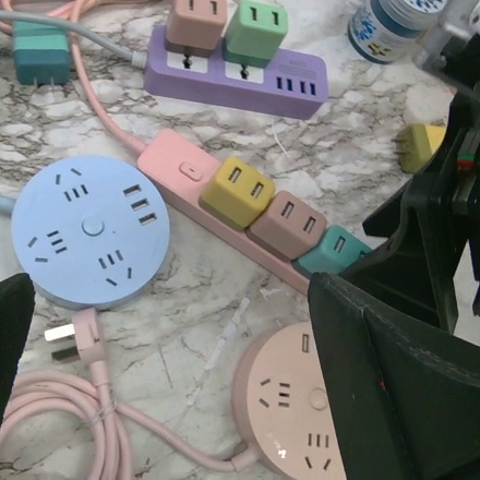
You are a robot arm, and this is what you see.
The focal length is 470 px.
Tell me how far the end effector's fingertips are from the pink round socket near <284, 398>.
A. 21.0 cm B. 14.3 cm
A.
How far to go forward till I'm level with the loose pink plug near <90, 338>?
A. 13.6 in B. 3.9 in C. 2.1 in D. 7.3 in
C.
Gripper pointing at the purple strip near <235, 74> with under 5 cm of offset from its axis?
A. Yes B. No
B.
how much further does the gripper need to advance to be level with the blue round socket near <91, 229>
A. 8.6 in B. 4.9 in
B.
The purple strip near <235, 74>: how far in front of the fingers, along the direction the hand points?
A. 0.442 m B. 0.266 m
B.
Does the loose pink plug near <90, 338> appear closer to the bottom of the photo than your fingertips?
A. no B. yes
B.
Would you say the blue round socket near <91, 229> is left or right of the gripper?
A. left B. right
A.
